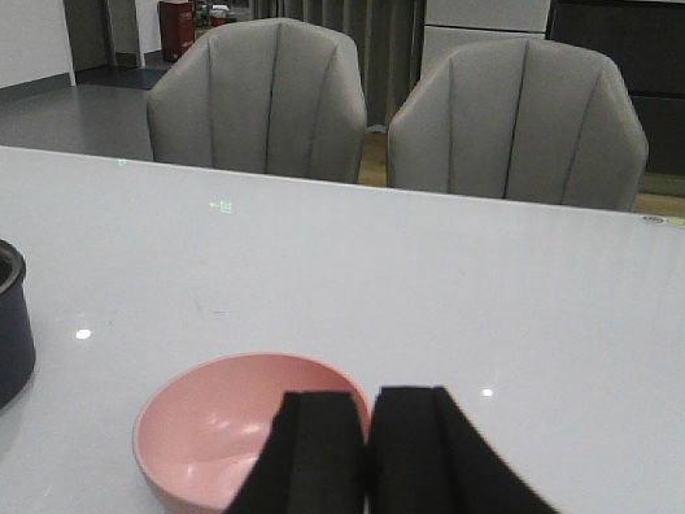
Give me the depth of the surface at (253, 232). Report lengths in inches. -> Its depth is about 30.2 inches.
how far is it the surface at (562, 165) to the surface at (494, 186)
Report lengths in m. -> I get 0.137 meters.
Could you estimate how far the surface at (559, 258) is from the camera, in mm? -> Depth: 706 millimeters.
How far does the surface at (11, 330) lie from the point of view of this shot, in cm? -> I'd say 45.3 centimeters.
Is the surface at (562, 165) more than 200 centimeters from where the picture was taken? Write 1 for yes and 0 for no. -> 0
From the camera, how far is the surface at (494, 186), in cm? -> That's 130.5 centimeters.
